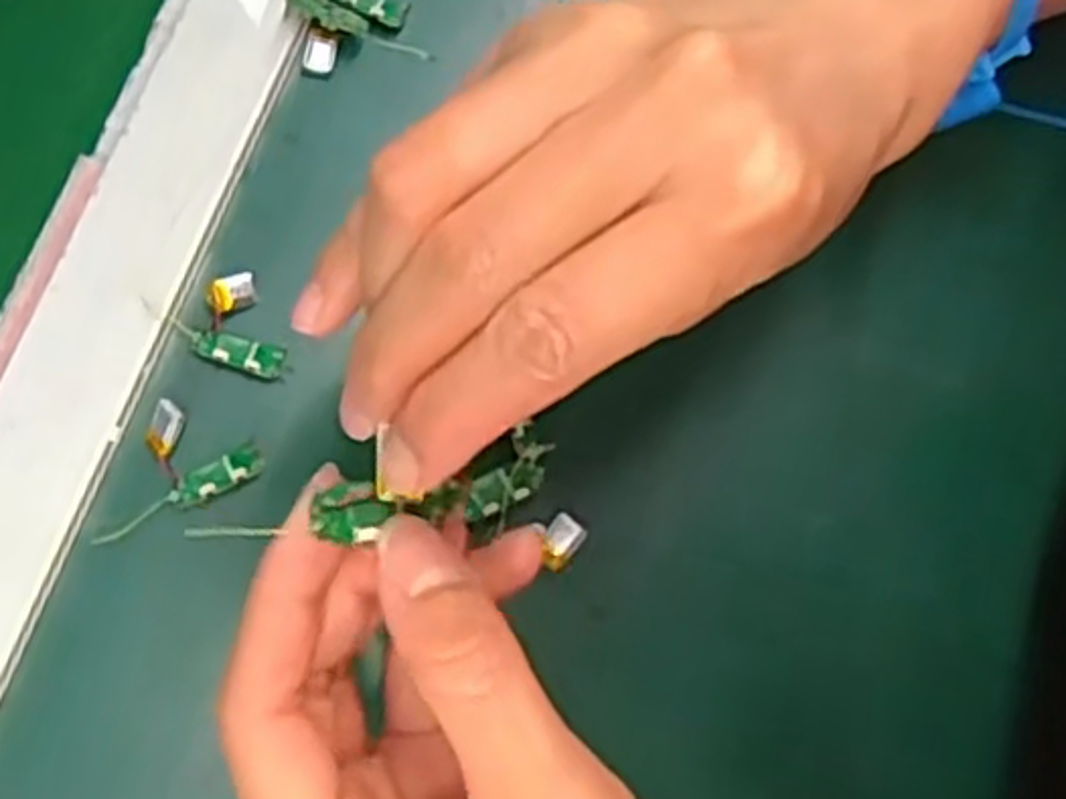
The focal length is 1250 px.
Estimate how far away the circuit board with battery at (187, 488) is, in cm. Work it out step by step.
Opposite edges: (96, 538), (262, 467)
Real size: about 5.3 cm
Apparent size = sqrt((262 - 96)^2 + (538 - 467)^2) = 181 px
Depth = focal length * real size / apparent size = 1250 * 5.3 / 181 = 36.6 cm
